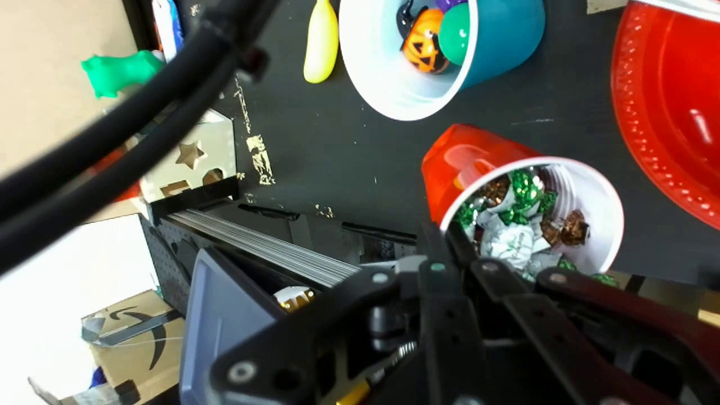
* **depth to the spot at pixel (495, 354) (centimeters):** 9
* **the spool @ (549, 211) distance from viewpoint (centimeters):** not in the image
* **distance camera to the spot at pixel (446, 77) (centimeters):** 27
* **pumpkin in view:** yes
